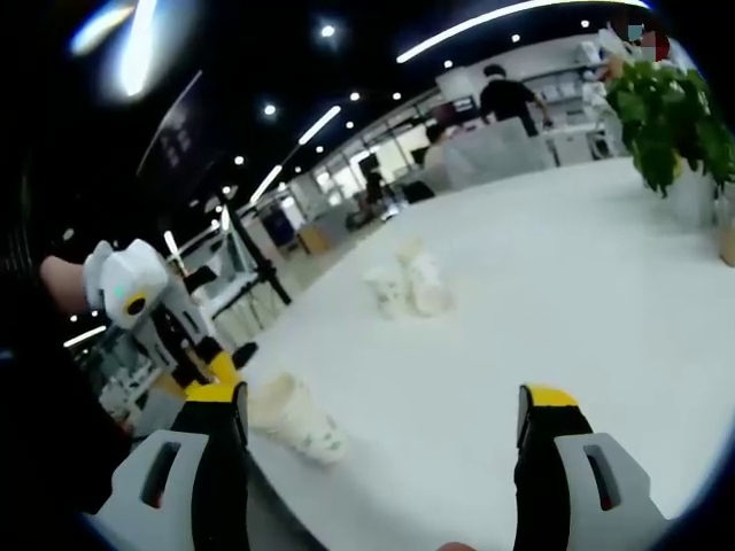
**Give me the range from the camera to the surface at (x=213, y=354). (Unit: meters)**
About 0.19 meters

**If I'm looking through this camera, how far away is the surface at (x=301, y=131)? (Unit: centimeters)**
About 405 centimeters

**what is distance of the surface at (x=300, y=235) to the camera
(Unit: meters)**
About 5.38 meters

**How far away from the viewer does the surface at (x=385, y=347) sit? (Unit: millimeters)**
About 360 millimeters

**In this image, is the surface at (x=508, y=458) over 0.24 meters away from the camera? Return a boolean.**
False

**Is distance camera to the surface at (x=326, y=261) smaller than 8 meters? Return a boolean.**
True

